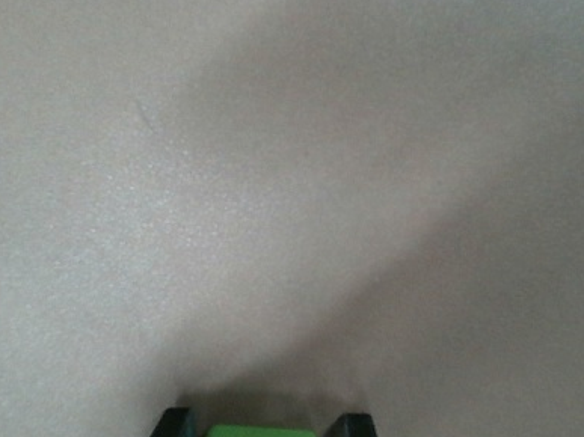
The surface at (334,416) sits 15.3 centimetres from the camera.
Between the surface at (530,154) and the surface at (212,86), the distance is 8.0 centimetres.
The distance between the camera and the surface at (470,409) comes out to 15.0 centimetres.
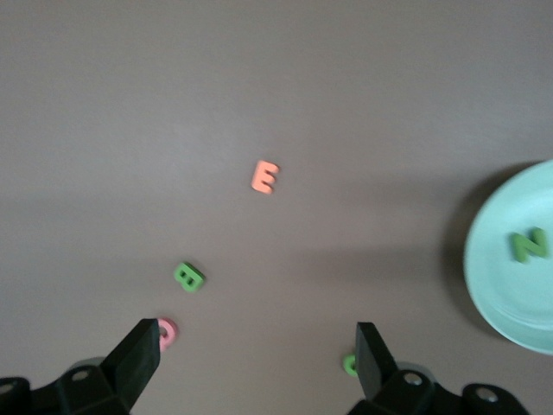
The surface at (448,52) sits 33.3 centimetres from the camera.
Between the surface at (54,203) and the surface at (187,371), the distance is 25.6 centimetres.
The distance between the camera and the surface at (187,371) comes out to 40.6 centimetres.
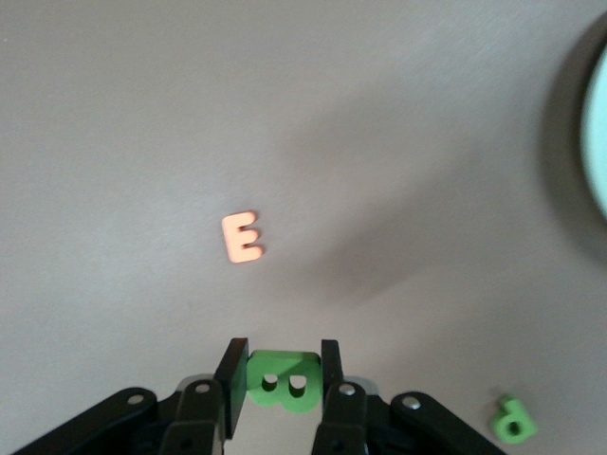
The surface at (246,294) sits 25.4 centimetres from the camera.
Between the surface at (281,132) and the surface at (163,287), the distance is 13.3 centimetres.
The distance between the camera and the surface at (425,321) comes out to 25.7 centimetres.
